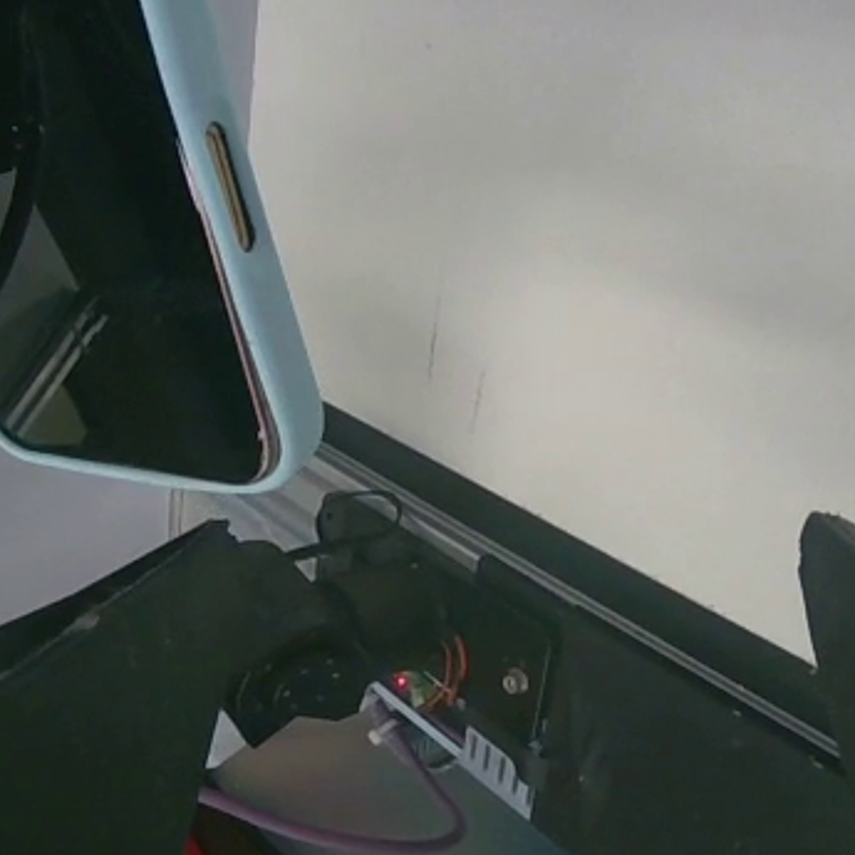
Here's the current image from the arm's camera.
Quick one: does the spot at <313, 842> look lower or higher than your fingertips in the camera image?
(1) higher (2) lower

(2) lower

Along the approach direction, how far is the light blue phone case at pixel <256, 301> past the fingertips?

0.027 m

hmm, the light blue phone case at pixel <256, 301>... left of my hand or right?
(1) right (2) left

(2) left

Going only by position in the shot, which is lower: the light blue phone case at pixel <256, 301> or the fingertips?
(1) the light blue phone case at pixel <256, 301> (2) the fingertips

(2) the fingertips

